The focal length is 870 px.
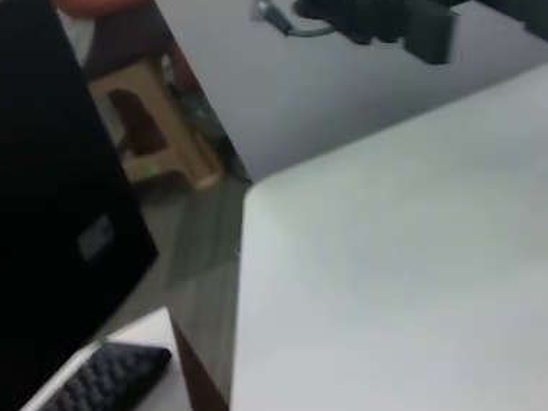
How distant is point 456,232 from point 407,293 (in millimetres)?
64

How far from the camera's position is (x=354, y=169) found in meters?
0.758

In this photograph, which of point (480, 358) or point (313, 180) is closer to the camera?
point (480, 358)

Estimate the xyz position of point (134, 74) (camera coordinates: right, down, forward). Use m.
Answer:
(-0.378, -0.359, 2.419)

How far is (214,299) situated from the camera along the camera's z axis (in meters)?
2.074

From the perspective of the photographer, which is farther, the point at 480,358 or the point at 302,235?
the point at 302,235

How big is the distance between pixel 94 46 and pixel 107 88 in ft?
0.408

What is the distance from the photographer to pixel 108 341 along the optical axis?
1.044 metres

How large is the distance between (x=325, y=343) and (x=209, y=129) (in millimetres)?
2029

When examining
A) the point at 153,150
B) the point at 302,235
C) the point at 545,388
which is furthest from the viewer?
the point at 153,150

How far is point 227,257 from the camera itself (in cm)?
220.5

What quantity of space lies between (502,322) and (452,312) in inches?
1.50

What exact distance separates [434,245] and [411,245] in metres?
0.019

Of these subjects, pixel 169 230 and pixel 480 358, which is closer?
pixel 480 358

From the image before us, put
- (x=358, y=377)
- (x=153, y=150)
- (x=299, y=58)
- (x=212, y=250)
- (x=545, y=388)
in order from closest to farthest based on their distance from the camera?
(x=545, y=388) < (x=358, y=377) < (x=299, y=58) < (x=212, y=250) < (x=153, y=150)

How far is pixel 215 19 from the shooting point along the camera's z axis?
31.71 inches

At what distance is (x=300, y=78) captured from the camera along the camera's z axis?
32.73 inches

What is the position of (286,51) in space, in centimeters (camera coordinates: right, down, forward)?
(1.1, -14.5, 81.7)

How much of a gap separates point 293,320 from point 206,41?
1.043 ft

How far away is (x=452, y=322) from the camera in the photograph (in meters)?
0.537

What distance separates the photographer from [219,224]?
93.36 inches

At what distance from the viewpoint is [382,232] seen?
25.85 inches

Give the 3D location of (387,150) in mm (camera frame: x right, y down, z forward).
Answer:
(99, -48, 758)
